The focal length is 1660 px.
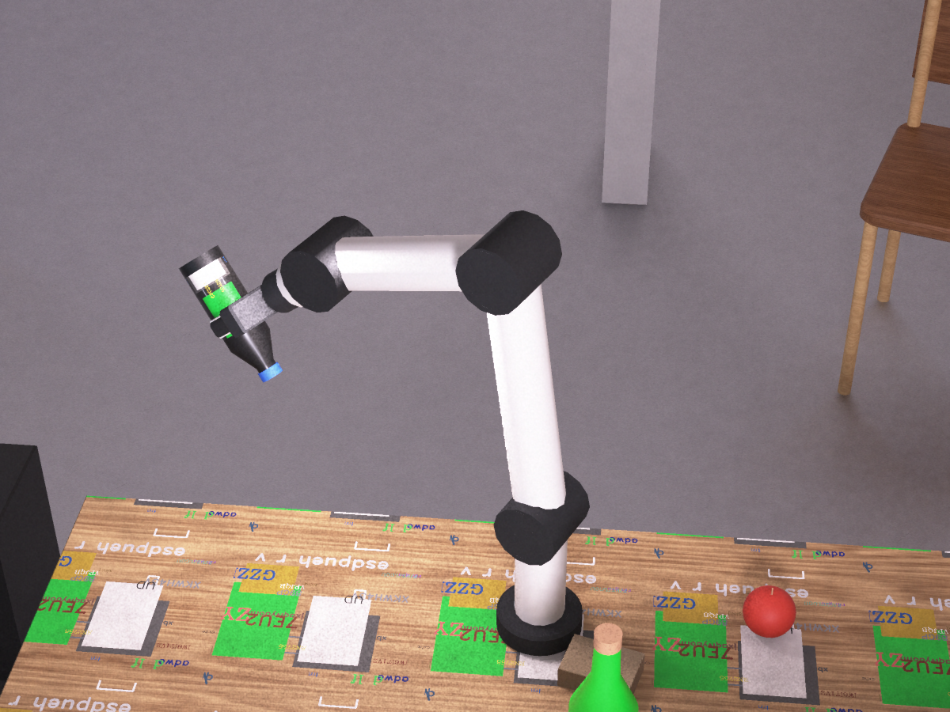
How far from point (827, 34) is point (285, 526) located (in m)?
3.207

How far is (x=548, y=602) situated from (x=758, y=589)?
0.900 ft

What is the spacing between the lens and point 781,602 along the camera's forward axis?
2.112m

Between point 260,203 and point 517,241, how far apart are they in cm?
248.7

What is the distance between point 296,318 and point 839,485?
1284 mm

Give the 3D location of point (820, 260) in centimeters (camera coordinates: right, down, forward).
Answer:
(83.1, -22.9, 399.9)

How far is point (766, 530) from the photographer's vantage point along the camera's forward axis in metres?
3.239

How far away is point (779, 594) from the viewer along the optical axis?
2121mm

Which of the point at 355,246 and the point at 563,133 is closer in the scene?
the point at 355,246

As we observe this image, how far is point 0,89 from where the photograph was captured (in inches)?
185.79

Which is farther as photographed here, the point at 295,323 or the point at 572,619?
the point at 295,323

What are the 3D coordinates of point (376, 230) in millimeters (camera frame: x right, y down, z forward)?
(-244, -310, 4115)

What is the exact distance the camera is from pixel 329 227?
1999 mm

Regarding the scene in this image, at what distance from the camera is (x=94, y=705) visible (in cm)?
205.8

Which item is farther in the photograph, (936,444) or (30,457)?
(936,444)

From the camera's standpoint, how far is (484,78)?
15.620 ft

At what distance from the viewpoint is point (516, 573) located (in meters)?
2.090
